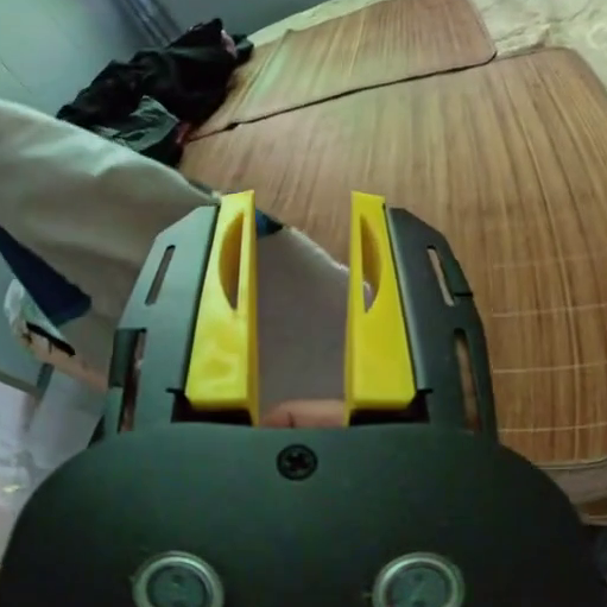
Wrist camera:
Comparing the spot at <380, 101> with the spot at <111, 11>, the object at greater depth is the spot at <111, 11>.
Of the spot at <507, 51> and the spot at <280, 33>, the one in front from the camera's view is the spot at <507, 51>.
The difference in camera distance, the spot at <285, 31> minus the spot at <400, 43>, is 39.3cm.
In camera coordinates, the spot at <222, 10> has a depth of 163.2cm.
